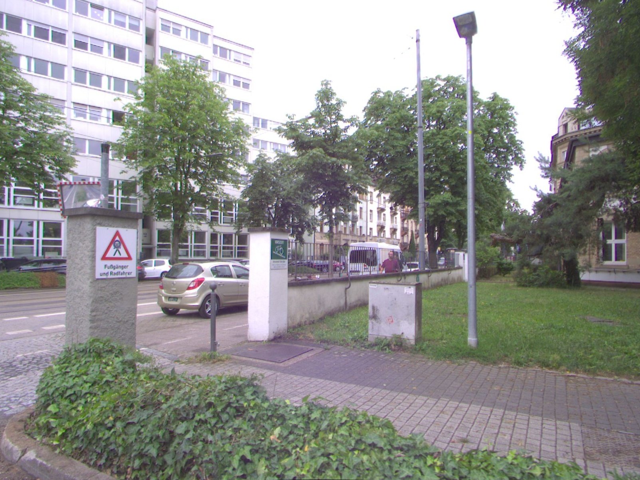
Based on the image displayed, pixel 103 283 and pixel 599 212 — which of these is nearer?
pixel 103 283

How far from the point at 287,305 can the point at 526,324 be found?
467 cm

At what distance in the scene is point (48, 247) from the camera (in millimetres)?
31151

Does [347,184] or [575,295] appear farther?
[347,184]

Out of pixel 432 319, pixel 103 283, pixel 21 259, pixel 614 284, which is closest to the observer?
pixel 103 283

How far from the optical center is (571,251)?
14834 mm

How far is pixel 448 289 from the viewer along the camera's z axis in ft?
54.9

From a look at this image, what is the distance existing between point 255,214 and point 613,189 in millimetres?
30002

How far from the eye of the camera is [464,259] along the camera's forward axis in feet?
74.3

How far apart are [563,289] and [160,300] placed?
16.1 metres

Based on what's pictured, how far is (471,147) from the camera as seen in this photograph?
575cm

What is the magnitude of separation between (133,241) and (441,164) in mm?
31299

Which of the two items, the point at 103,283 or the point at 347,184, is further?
the point at 347,184

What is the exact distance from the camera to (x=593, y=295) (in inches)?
554

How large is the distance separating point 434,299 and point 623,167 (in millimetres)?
9225

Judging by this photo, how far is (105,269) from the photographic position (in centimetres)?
415

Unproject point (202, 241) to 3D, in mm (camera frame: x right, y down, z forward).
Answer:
(-13234, 143, 44060)

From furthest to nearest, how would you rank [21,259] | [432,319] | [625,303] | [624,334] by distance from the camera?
[21,259] > [625,303] > [432,319] > [624,334]

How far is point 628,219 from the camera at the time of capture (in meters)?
16.8

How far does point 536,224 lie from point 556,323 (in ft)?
34.2

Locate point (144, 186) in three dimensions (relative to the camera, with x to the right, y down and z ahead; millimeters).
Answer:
(-15708, -4611, 35120)

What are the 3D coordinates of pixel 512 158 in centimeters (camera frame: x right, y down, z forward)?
(1634, -666, 3349)

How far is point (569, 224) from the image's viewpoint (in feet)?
50.7
